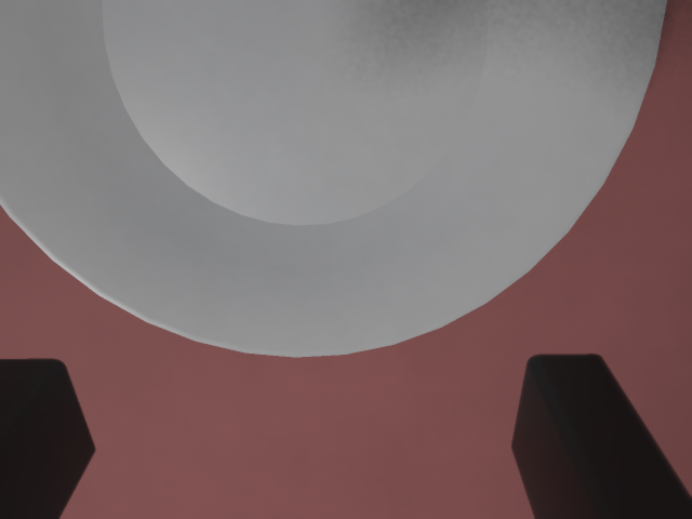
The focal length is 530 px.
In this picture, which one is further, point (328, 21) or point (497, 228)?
point (497, 228)

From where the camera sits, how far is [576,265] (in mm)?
228

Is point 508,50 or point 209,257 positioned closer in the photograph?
point 508,50

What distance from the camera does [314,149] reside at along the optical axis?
0.657ft

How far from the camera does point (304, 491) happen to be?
0.282 metres

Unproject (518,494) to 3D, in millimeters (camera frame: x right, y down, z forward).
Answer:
(94, 128, 287)

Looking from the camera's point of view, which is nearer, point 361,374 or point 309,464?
point 361,374

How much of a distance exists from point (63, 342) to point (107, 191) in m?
0.085

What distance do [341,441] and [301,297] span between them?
9.5 centimetres

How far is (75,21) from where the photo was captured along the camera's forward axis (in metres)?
0.177

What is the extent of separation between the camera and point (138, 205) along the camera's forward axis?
0.662 ft

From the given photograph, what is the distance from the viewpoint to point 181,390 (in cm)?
25.2

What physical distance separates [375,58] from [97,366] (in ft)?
0.604

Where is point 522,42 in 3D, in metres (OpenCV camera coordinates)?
(0.061, -0.075, 0.182)

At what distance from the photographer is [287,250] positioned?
21.4cm

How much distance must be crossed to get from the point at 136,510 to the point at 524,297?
0.765 feet

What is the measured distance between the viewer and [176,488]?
0.916ft
